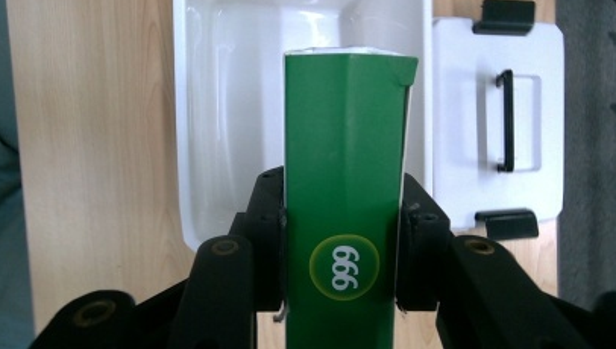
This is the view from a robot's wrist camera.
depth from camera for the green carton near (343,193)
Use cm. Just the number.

7.9

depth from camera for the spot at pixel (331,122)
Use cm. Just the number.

7.7

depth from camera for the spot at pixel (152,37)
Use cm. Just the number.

32.4

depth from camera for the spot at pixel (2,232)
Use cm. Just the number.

38.0

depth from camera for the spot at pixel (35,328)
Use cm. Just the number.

31.6

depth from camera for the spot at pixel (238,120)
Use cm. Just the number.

34.1

